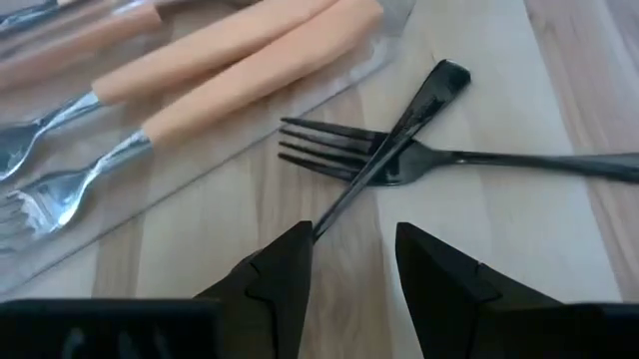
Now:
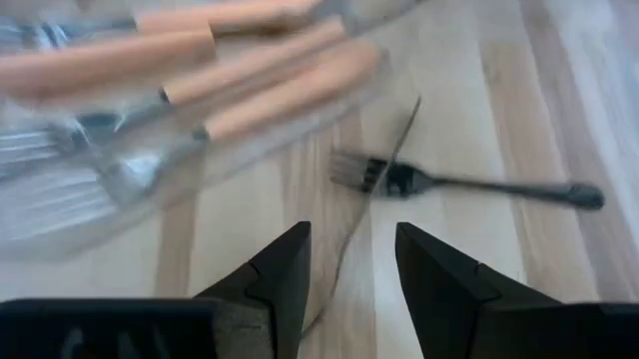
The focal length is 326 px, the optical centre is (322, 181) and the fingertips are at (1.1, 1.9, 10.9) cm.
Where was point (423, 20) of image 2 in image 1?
out of view
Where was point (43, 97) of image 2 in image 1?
out of view
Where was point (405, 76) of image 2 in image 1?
[420, 42]
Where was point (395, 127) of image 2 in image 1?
[408, 103]
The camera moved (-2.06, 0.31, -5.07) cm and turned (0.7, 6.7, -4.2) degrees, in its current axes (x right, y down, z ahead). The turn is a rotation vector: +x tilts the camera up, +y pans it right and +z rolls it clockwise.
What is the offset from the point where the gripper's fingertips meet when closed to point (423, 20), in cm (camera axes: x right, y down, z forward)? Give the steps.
In image 1: out of view, so can't triangulate
Estimated depth ≈ 23.2 cm
Right of the camera ≈ 7.3 cm
Down from the camera ≈ -11.6 cm
From the fingertips = (right, down, depth) - fingertips = (7.3, -11.6, 23.2) - (1.1, 1.9, 10.9) = (6.2, -13.5, 12.3) cm
Is that point where the fingertips would close? no
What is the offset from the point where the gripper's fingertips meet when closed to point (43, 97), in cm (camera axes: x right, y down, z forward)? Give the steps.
In image 1: out of view, so can't triangulate
Estimated depth ≈ 15.8 cm
Right of the camera ≈ -13.7 cm
Down from the camera ≈ -4.1 cm
From the fingertips = (right, down, depth) - fingertips = (-13.7, -4.1, 15.8) - (1.1, 1.9, 10.9) = (-14.8, -6.0, 4.9) cm
Is that point where the fingertips would close? no
